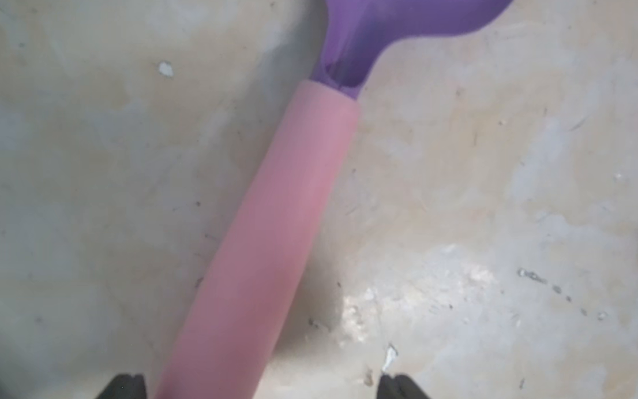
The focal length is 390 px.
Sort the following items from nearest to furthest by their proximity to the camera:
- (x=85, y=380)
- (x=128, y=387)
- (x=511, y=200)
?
1. (x=128, y=387)
2. (x=85, y=380)
3. (x=511, y=200)

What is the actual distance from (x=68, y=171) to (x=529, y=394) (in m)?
0.154

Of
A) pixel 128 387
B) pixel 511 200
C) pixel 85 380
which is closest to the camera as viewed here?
pixel 128 387

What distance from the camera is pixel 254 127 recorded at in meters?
0.101

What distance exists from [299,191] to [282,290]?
2.2cm

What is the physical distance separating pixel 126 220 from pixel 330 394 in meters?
0.078

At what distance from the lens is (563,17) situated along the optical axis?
0.116 metres

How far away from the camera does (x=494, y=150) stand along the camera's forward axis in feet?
0.396

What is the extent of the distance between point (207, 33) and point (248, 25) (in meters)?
0.011

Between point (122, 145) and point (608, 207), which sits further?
point (608, 207)

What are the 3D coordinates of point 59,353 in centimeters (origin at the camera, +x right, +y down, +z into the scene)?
(-7.3, 4.1, 10.1)

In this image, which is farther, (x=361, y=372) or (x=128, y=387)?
(x=361, y=372)

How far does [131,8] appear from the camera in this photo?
0.086m

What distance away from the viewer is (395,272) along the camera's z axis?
12.2 centimetres

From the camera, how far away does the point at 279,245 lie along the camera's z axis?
0.089m

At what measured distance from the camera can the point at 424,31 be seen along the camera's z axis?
0.338 ft

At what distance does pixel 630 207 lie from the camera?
13.6 centimetres

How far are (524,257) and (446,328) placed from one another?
3.0cm

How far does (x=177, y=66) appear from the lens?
92 millimetres

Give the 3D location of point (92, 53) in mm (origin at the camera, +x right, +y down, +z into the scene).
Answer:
(-57, -34, 86)

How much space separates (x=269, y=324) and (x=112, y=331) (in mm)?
48

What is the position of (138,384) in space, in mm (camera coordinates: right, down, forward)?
(-42, 40, 86)

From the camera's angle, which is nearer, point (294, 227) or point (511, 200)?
point (294, 227)
